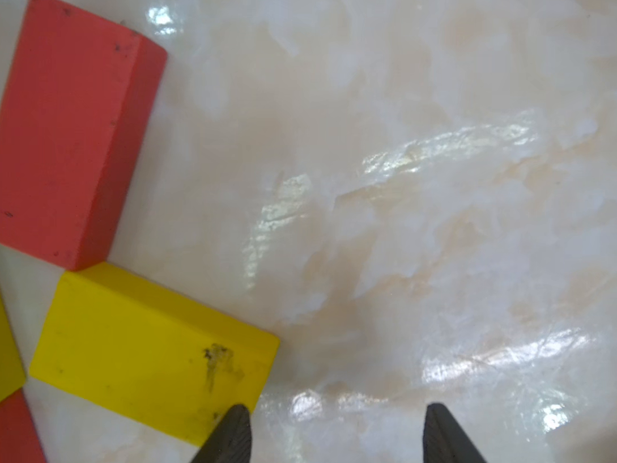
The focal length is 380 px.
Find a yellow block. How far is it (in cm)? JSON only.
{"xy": [137, 348], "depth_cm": 10.4}
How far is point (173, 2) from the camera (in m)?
0.108
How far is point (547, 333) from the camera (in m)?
0.117
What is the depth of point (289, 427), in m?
0.121
